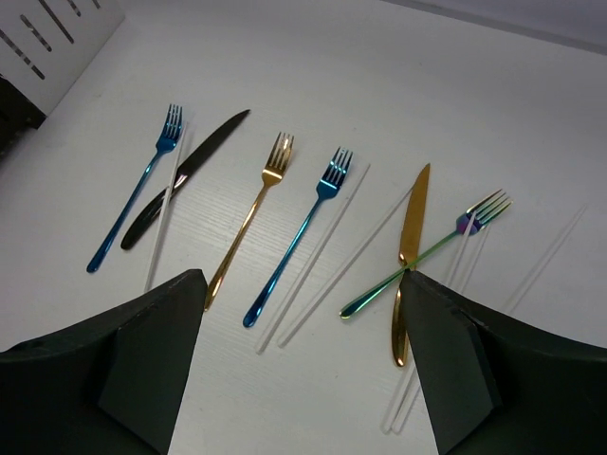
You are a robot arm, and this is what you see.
Would the gripper have to move left or right to meet the green fork at pixel (379, 287)? right
Sideways move to line up with the gold knife at pixel (414, 212), please. Answer in millimetres. right 118 millimetres
Left or right: which way must the jaws travel to line up with the blue fork at pixel (133, 193)? left
